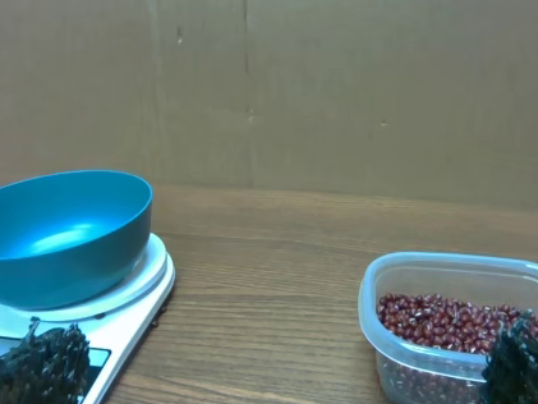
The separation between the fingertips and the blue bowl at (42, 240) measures 0.40 meters.
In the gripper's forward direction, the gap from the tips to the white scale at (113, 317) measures 0.20 meters.
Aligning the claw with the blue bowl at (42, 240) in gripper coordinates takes 0.25 meters to the left and 0.14 meters down.
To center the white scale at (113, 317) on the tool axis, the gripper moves 0.15 meters to the left and 0.16 meters down.
